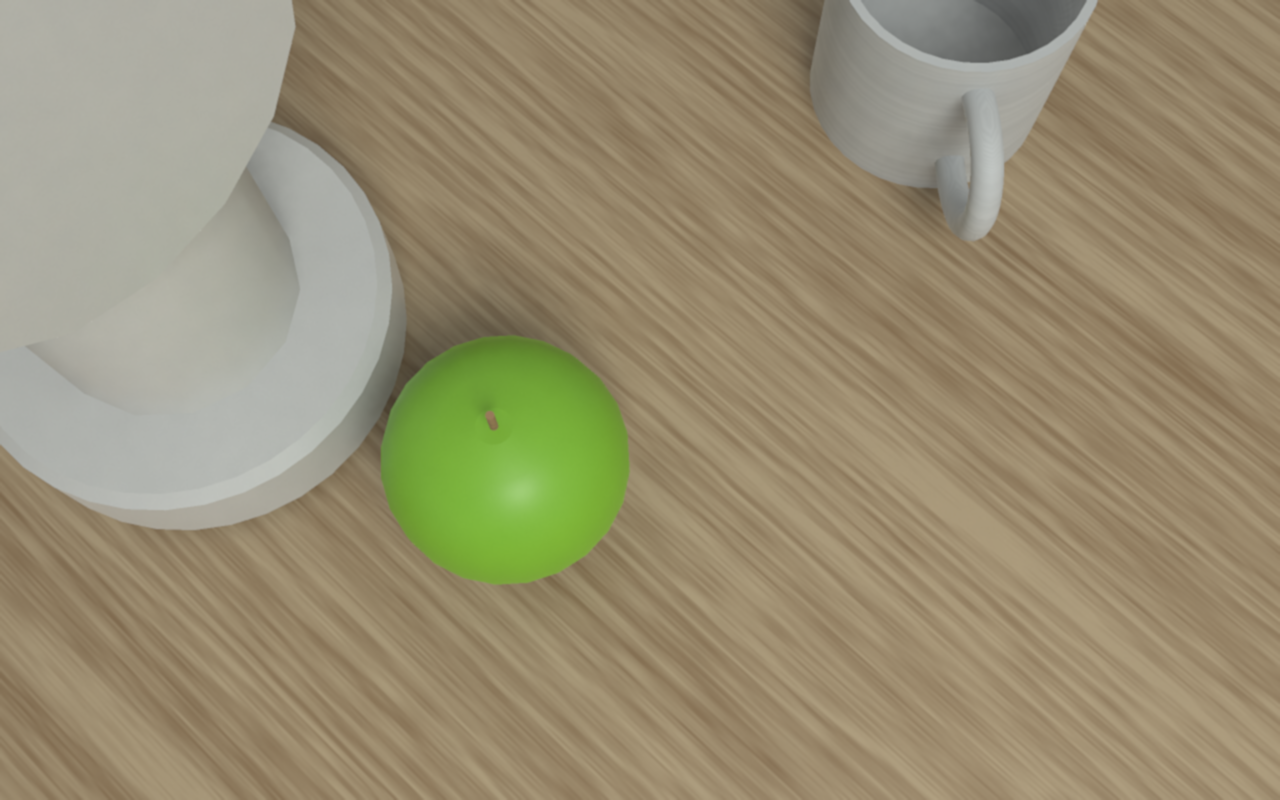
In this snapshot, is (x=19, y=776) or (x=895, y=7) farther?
(x=895, y=7)

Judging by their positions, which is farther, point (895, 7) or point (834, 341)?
point (895, 7)

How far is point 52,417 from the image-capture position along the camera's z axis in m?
0.419

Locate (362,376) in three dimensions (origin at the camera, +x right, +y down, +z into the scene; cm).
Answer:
(-8.6, -0.7, 42.5)

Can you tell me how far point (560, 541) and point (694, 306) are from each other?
11.2 cm

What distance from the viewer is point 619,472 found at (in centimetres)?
40.1

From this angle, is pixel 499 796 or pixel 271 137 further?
pixel 271 137

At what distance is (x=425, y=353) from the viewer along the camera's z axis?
46.2 cm

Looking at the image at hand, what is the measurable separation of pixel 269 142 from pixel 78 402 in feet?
0.336

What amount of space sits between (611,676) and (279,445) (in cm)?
12.4

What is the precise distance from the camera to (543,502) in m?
0.382

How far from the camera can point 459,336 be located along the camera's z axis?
0.464 meters

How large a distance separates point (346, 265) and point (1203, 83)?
0.307 metres

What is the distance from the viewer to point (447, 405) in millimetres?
386

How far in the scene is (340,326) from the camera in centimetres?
42.8

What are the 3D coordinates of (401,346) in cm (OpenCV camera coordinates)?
(-7.8, -1.8, 45.4)

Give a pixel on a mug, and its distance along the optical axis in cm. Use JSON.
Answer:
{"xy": [935, 99], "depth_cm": 42.5}

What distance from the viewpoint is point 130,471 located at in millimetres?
414
